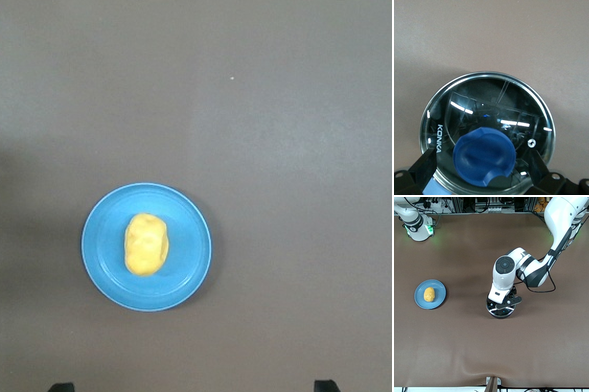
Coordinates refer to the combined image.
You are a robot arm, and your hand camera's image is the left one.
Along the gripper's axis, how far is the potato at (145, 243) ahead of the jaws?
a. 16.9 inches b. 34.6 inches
a.
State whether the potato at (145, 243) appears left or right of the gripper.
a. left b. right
a.
